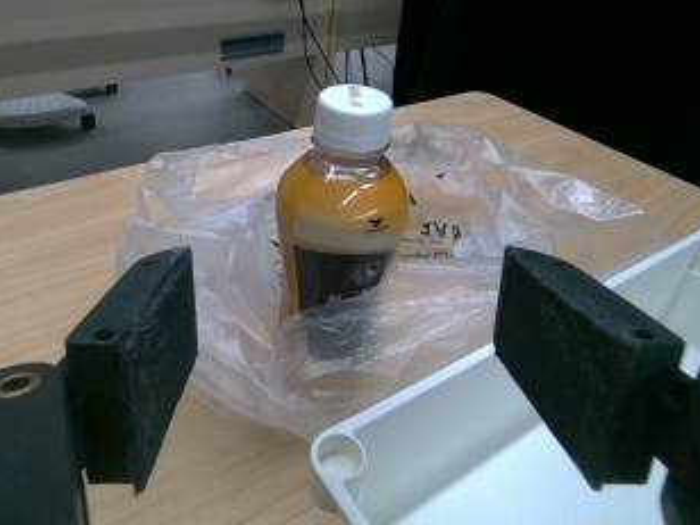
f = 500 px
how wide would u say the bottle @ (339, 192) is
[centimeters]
5.4cm.
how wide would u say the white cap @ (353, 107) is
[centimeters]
2.8cm.
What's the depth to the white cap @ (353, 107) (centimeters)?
18.3cm.
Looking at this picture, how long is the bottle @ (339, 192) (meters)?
0.087m.
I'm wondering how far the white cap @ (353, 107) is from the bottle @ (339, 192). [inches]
1.3in.
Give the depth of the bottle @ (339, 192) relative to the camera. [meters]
0.196m.
